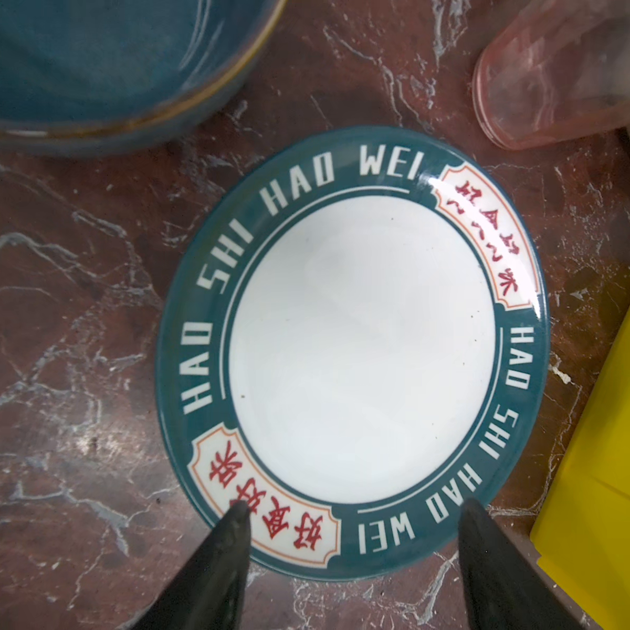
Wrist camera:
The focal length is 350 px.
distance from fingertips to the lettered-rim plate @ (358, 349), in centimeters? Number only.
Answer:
9.0
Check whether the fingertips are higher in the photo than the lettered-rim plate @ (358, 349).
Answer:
no
